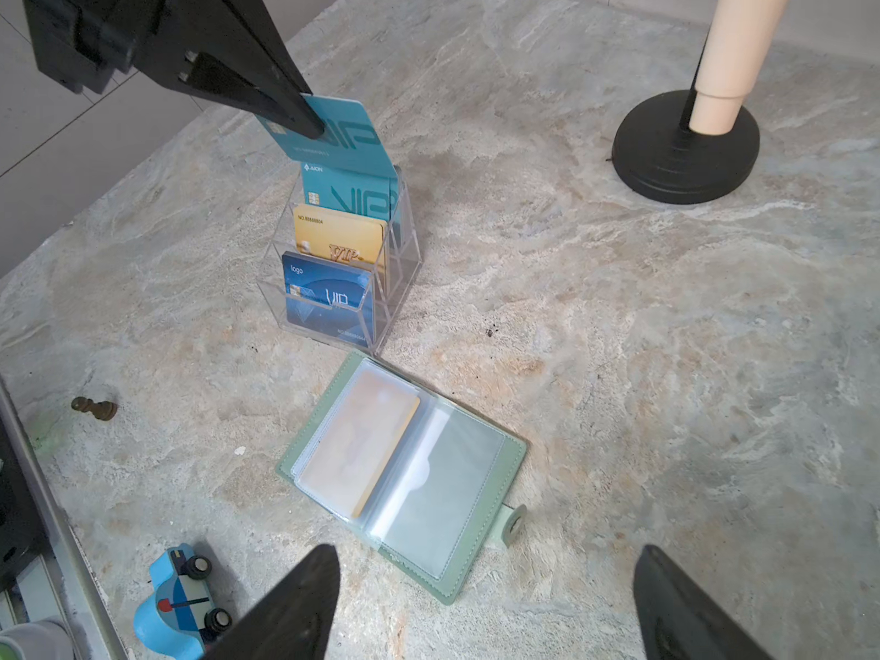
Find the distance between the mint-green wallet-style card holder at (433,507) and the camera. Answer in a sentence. The depth is 9.7 in.
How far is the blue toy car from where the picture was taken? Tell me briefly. 8.8 in, roughly.
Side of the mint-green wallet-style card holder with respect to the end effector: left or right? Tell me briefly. From what I can see, left.
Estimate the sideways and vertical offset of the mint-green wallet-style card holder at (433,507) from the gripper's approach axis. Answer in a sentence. You'd move 1.1 in left and 4.2 in down.
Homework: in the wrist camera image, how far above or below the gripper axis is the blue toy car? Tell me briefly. 5.8 in down.
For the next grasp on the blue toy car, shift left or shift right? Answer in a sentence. Pretty sure it's left.
